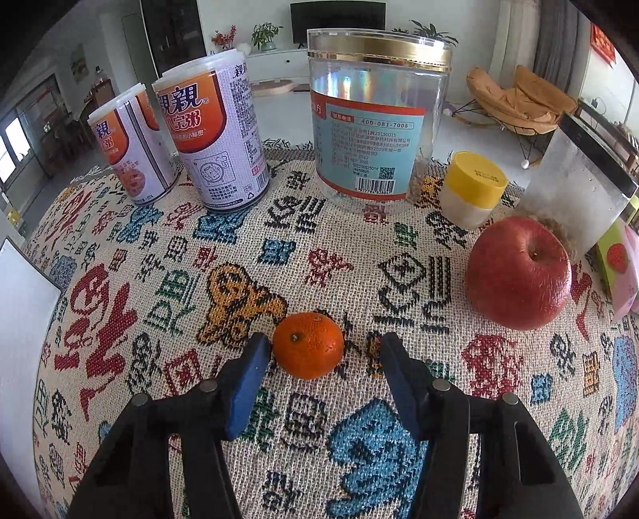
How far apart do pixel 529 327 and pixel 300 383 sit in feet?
0.431

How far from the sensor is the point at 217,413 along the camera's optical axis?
0.064m

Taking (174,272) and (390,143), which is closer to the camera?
(390,143)

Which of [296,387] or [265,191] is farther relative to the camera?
[265,191]

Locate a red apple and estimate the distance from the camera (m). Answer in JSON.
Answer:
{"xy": [519, 274], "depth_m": 0.093}

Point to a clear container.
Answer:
(575,176)

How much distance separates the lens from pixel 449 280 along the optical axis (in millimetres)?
145

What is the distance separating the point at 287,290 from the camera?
0.480ft

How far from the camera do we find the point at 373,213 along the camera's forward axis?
0.174 meters

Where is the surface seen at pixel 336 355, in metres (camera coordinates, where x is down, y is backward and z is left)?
(0.037, -0.109, -0.006)

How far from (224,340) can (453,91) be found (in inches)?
105.64

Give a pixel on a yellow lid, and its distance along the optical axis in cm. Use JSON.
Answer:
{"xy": [473, 188], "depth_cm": 13.7}

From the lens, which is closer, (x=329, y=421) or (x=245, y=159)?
(x=329, y=421)

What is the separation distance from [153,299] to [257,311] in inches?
3.29

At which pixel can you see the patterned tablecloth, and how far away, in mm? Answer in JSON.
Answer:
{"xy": [360, 288], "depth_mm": 145}

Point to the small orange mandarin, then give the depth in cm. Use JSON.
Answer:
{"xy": [308, 345], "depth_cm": 10.5}

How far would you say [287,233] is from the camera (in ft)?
0.552

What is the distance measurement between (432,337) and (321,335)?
2.63 inches

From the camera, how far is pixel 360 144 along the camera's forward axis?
130 millimetres

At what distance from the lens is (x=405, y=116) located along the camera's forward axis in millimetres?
108

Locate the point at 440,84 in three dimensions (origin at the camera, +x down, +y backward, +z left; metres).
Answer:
(-0.114, -0.101, -0.070)

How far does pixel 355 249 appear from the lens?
0.527ft
